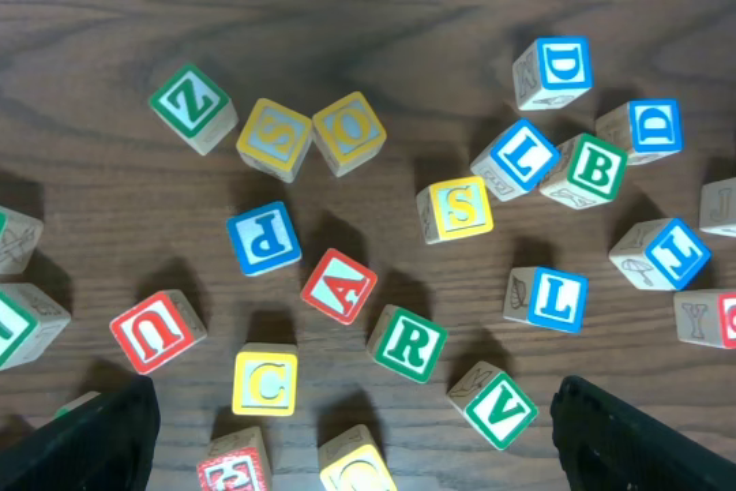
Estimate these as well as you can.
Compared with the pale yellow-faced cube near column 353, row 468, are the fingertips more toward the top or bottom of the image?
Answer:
top
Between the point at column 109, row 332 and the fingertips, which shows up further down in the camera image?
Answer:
the fingertips
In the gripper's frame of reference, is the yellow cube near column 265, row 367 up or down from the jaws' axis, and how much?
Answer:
75 mm down
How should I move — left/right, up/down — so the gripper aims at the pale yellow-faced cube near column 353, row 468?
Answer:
1 mm to the right and 120 mm down
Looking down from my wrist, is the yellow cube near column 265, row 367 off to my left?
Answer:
yes
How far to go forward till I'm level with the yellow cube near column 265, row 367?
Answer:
95 mm
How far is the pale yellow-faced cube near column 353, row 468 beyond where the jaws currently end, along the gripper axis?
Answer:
75 mm
